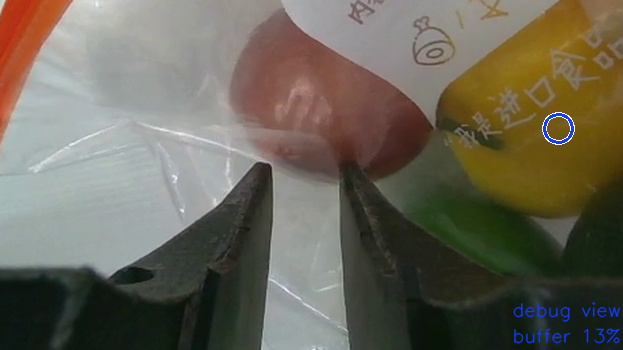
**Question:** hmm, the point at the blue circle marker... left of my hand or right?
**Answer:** right

